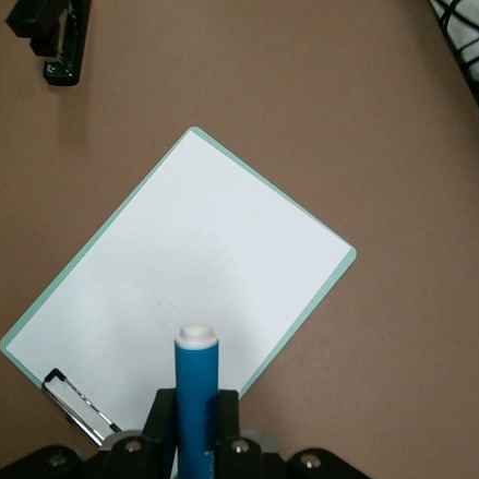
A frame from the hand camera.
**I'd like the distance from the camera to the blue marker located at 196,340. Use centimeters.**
14.8 centimeters

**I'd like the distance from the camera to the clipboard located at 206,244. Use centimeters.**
43.1 centimeters

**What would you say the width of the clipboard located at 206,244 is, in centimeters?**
30.4 centimeters

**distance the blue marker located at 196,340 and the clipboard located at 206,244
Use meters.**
0.287 meters

